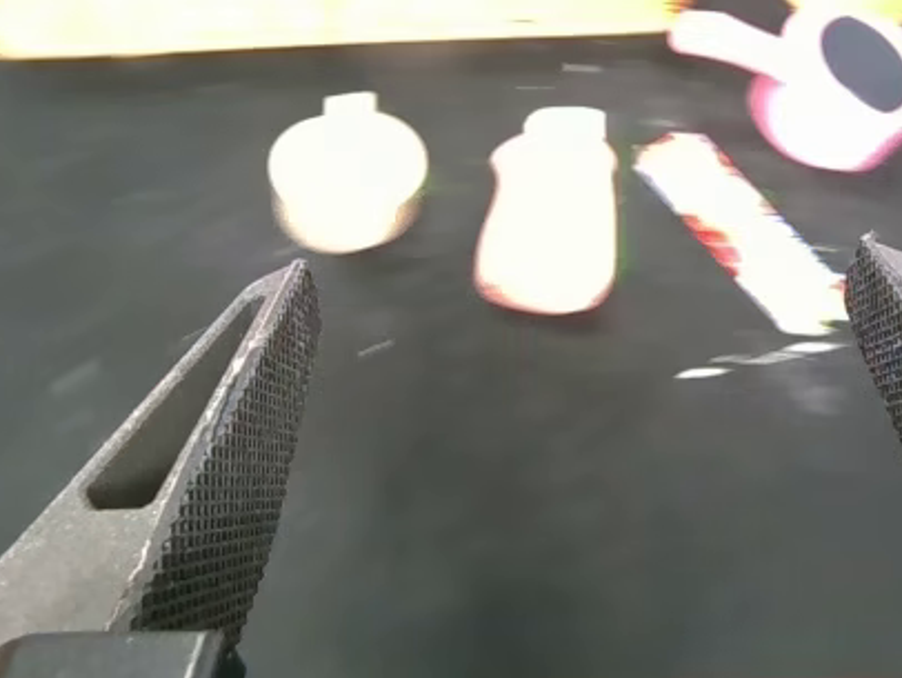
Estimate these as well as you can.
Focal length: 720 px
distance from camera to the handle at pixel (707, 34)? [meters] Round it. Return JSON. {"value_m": 0.38}
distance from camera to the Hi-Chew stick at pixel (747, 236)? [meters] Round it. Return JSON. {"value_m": 0.40}
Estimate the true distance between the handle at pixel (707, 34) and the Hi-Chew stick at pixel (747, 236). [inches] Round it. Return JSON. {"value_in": 4}
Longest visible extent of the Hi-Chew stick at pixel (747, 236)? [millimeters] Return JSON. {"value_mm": 140}
